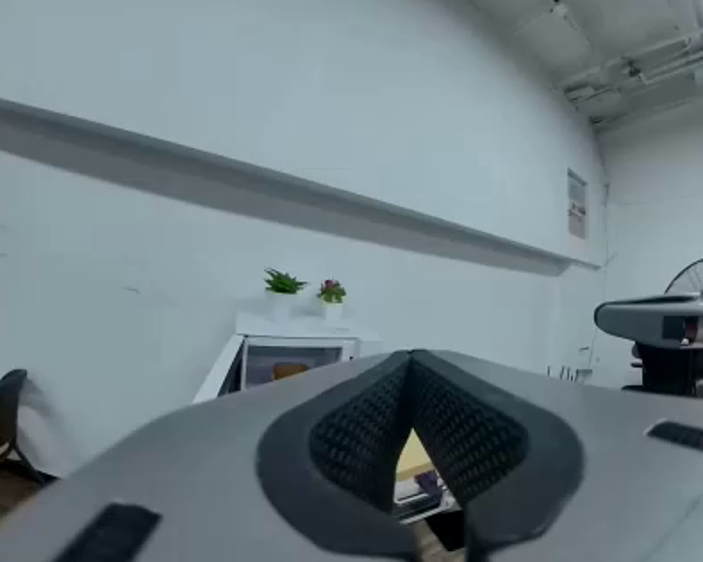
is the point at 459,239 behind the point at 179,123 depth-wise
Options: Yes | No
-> Yes
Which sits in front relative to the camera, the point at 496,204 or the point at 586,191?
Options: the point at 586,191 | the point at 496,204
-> the point at 496,204
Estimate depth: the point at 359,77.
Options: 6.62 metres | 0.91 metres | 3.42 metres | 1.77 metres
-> 0.91 metres
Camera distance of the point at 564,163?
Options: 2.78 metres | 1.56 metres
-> 1.56 metres
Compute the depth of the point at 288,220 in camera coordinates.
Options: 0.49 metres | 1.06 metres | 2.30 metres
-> 1.06 metres
